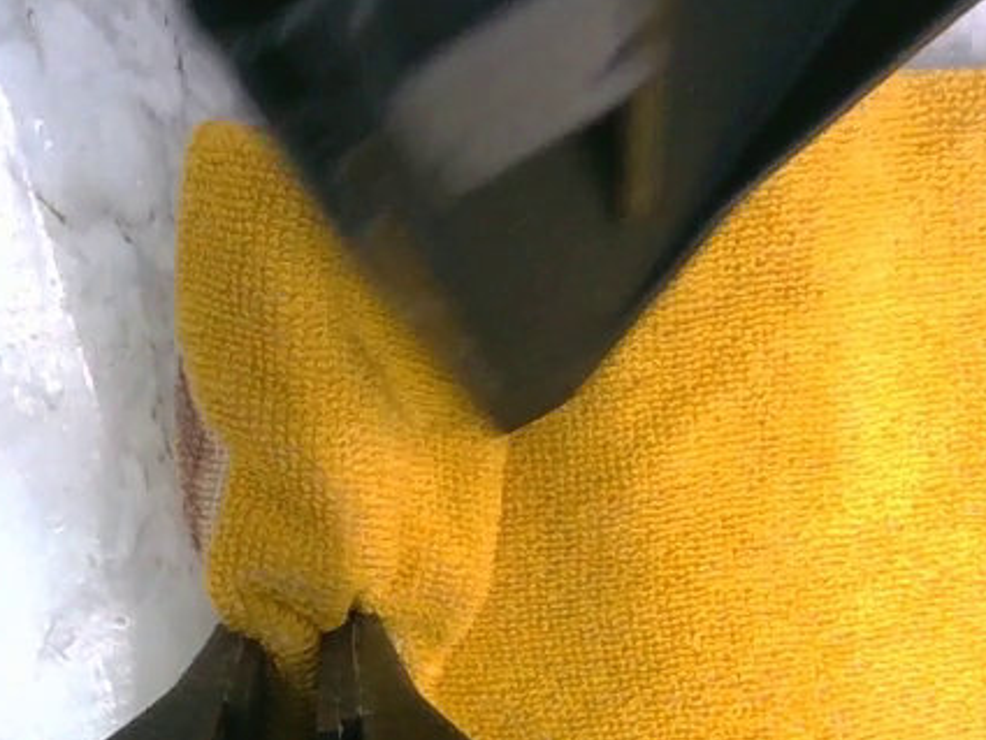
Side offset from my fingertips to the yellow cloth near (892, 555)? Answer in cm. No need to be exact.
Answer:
Right 9 cm.
